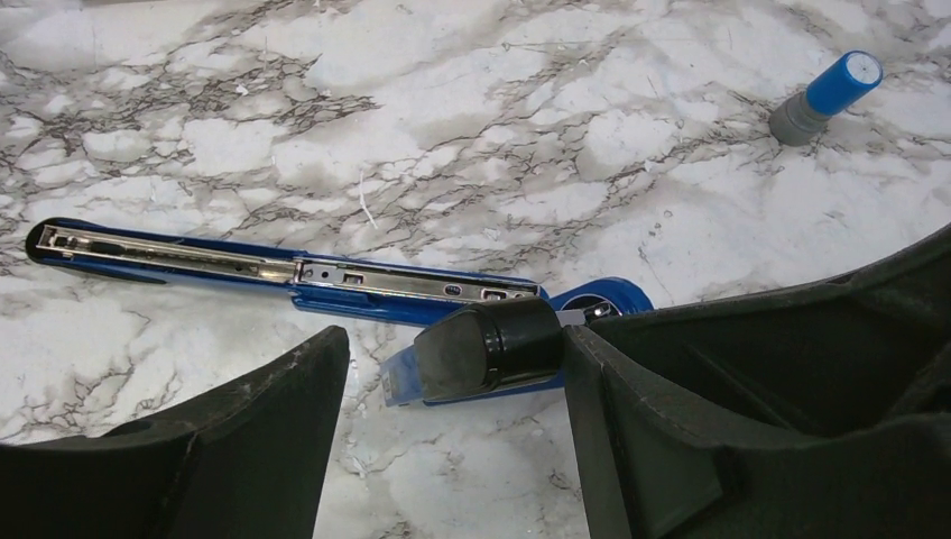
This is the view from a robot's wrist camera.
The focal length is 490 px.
right shift needed to reach the small blue-capped cylinder near 853,75?
yep
After a 500 mm push forward along its pointing axis, is the end effector still shy of the small blue-capped cylinder near 853,75?
nope
